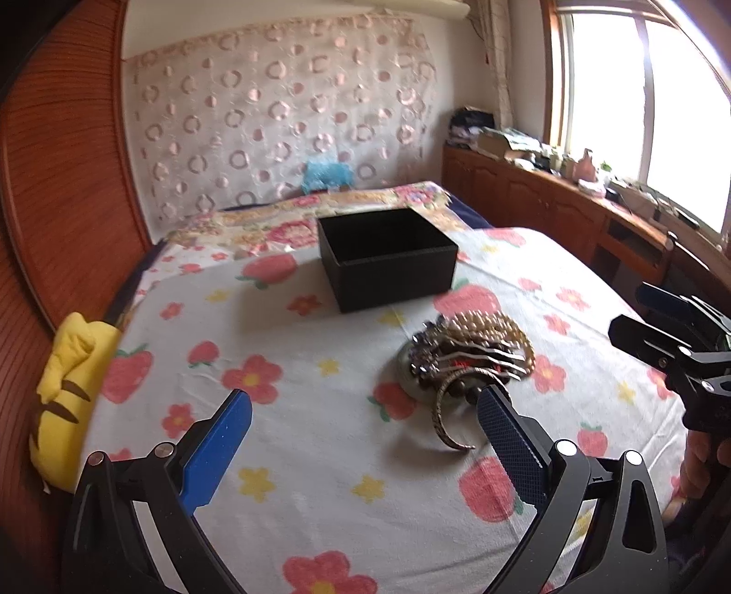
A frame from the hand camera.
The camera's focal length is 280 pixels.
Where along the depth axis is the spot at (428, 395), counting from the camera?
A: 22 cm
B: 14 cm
A: 22 cm
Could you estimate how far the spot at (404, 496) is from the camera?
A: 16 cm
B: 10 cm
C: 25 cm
A: 16 cm
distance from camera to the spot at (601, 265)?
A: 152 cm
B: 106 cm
B: 106 cm
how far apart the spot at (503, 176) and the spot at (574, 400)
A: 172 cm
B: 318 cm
A: 172 cm
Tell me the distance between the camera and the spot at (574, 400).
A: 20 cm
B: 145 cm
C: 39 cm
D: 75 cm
A: 20 cm
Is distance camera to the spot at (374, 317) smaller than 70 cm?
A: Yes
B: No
A: Yes
